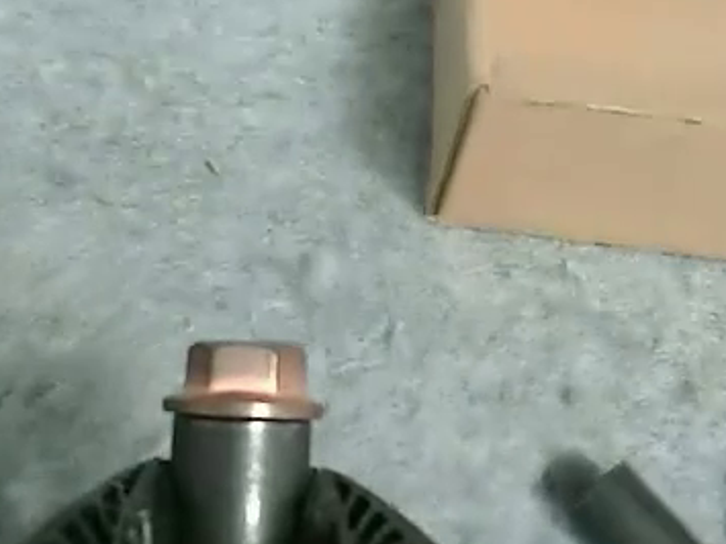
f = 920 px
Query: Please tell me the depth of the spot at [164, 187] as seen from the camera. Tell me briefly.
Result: Estimated at 25.2 cm.
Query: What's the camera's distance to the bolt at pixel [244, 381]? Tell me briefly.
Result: About 12.3 cm.
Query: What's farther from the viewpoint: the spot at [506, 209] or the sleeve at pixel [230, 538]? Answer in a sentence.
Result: The spot at [506, 209] lies farther out.
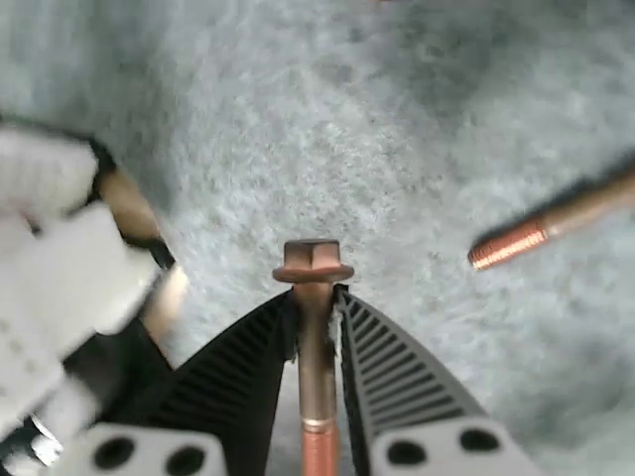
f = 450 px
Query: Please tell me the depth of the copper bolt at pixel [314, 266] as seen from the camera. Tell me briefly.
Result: Estimated at 11.2 cm.
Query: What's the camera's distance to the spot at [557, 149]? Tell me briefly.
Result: About 13.4 cm.
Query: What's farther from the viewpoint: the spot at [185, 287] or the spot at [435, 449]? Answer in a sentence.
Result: The spot at [185, 287] lies farther out.
